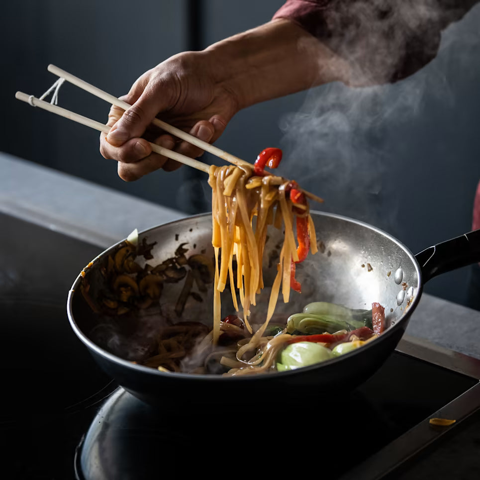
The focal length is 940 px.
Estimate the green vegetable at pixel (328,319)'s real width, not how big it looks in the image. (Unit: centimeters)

I'd put it at 2.5cm.

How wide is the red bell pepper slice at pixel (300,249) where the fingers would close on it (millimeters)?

I'd say 9mm.

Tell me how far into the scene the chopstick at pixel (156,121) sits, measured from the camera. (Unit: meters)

It's 0.812m away.

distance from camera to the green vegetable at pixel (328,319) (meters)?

0.754m, roughly.

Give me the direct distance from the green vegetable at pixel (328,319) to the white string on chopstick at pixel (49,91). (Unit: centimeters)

Best guess: 30.5cm.

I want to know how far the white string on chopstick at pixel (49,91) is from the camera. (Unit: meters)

Its depth is about 0.802m.

